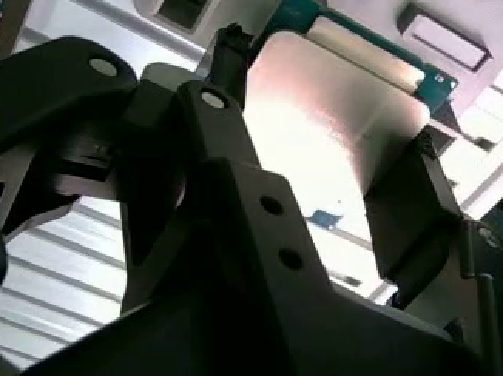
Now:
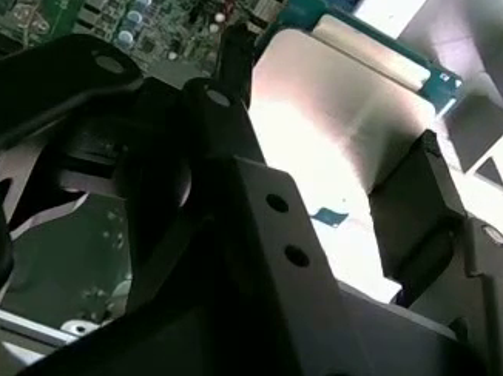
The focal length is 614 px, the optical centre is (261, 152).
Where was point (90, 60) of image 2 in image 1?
on the gripper
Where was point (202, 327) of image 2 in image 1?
on the gripper
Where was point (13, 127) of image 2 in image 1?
on the gripper
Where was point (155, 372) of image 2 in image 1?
on the gripper
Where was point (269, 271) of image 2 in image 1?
on the gripper
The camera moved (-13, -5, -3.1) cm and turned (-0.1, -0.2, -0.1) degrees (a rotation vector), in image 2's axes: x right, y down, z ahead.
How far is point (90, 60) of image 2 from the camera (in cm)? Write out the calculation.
In image 1: it moves with the camera, so can't triangulate
Depth by eye: about 11.1 cm
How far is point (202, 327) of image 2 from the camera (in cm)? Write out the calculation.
In image 1: it moves with the camera, so can't triangulate
Depth by eye: about 7.6 cm
